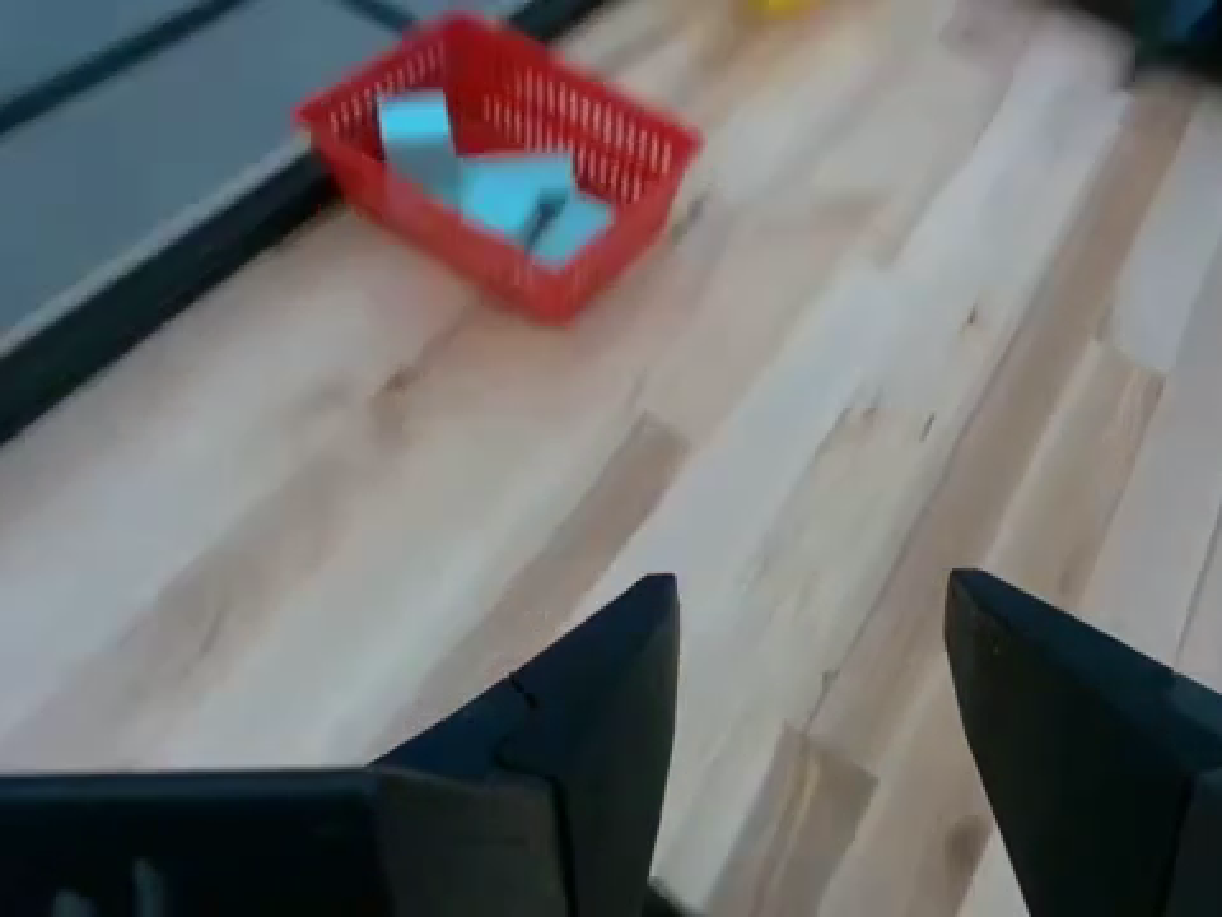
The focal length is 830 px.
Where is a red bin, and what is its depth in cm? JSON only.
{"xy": [528, 105], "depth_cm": 42.1}
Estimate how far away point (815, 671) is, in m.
0.323
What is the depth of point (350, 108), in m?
0.376
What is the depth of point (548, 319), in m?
0.380
